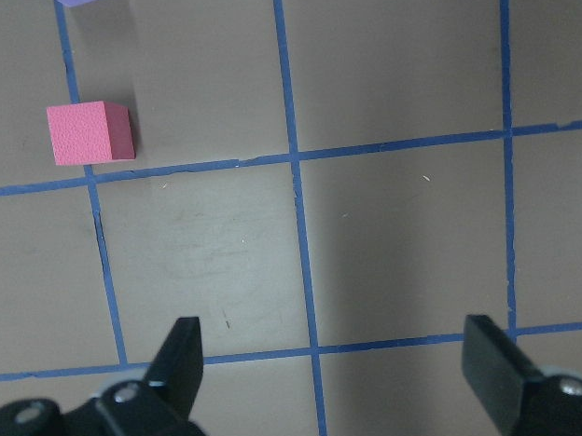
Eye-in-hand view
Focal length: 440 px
Find the distance between pixel (288,357) and pixel (87,288). Measure in m. Just the number.
0.262
How far away does pixel (257,22) sit from the point where this was shot (m)? Just the number.
0.477
the camera and pixel (352,109) more than 0.3 metres apart?
yes
